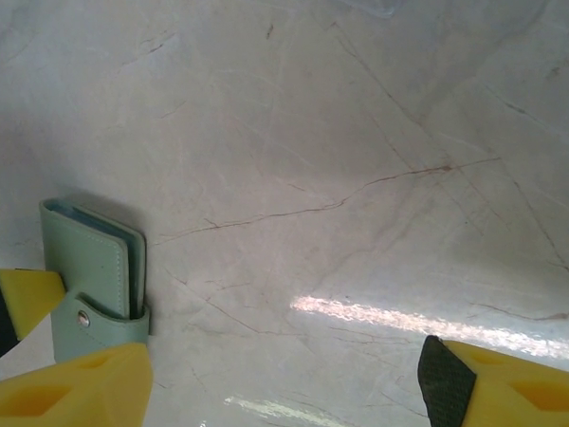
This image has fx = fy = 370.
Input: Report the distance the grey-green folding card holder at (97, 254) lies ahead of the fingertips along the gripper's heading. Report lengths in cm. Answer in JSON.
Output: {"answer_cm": 9.0}
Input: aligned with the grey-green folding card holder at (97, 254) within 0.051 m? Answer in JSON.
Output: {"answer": false}
